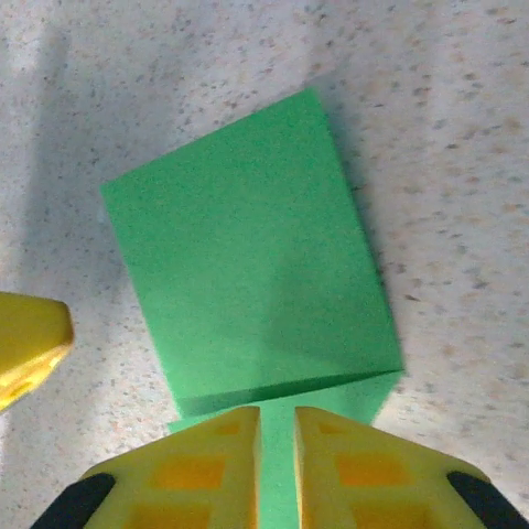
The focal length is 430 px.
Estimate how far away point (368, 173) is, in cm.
14.7
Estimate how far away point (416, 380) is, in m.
0.14
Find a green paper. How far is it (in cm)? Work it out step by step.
Pixel: (243, 241)
Opposite edges: (207, 136), (293, 392)
Size in the image = √((293 − 207)² + (392 − 136)²) = 270 px
Actual size ≈ 9.9 cm
Distance = focal length × actual size / size in the image = 430 × 9.9 / 270 = 15.8 cm
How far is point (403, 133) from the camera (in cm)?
14.0
